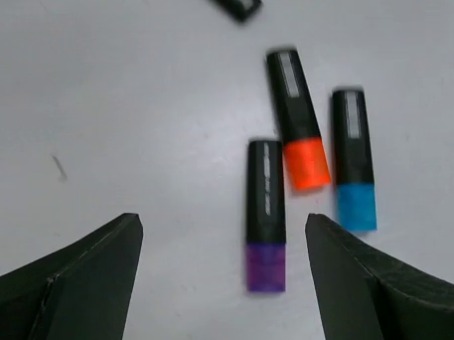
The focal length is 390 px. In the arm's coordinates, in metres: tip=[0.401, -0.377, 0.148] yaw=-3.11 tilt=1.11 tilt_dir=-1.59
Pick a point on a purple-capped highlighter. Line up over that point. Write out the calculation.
Purple-capped highlighter: at (266, 190)
Going straight down, the gripper lands at: (210, 240)
Gap right in the picture ≈ 0.037 m
Gap up in the picture ≈ 0.033 m
Picture right, in the arm's axes = (cos(yaw), sin(yaw)) = (cos(-3.11), sin(-3.11)) = (-1.000, -0.032)
Picture up, in the arm's axes = (-sin(yaw), cos(yaw)) = (0.032, -1.000)
Move = gap right * picture right + gap up * picture up = 0.037 * (-1.000, -0.032) + 0.033 * (0.032, -1.000) = (-0.036, -0.034) m
Goal = tip + move = (0.401, -0.377) + (-0.036, -0.034) = (0.365, -0.411) m
Length of the move = sqrt((-0.036)^2 + (-0.034)^2) = 0.050 m
Lined up to begin with (within 0.02 m)? 0.050 >= 0.02, so no
